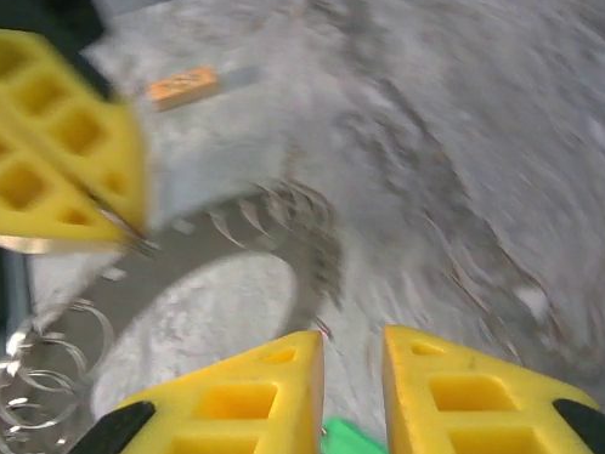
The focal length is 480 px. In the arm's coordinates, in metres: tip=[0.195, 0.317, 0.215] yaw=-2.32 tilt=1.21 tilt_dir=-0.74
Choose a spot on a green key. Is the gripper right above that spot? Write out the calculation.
Green key: pixel (354, 443)
Going straight down, the gripper lands: below the picture
Gap right in the picture ≈ -0.004 m
Gap up in the picture ≈ 0.033 m
Picture right, in the arm's axes = (cos(yaw), sin(yaw)) = (cos(-2.32), sin(-2.32)) = (-0.681, -0.732)
Picture up, in the arm's axes = (-sin(yaw), cos(yaw)) = (0.732, -0.681)
Move = gap right * picture right + gap up * picture up = -0.004 * (-0.681, -0.732) + 0.033 * (0.732, -0.681) = (0.027, -0.020) m
New position = tip + move = (0.195, 0.317) + (0.027, -0.020) = (0.222, 0.297) m
Distance to move = sqrt(0.027^2 + (-0.020)^2) = 0.034 m
Lined up (within 0.02 m)? 0.034 >= 0.02, so no
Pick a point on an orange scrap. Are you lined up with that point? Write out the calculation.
Orange scrap: pixel (184, 85)
Going straight down, the gripper lands: below the picture
Gap right in the picture ≈ -0.161 m
Gap up in the picture ≈ 0.333 m
Picture right, in the arm's axes = (cos(yaw), sin(yaw)) = (cos(-2.32), sin(-2.32)) = (-0.681, -0.732)
Picture up, in the arm's axes = (-sin(yaw), cos(yaw)) = (0.732, -0.681)
Move = gap right * picture right + gap up * picture up = -0.161 * (-0.681, -0.732) + 0.333 * (0.732, -0.681) = (0.353, -0.109) m
New position = tip + move = (0.195, 0.317) + (0.353, -0.109) = (0.548, 0.208) m
Distance to move = sqrt(0.353^2 + (-0.109)^2) = 0.369 m
Lined up (within 0.02 m)? 0.369 >= 0.02, so no
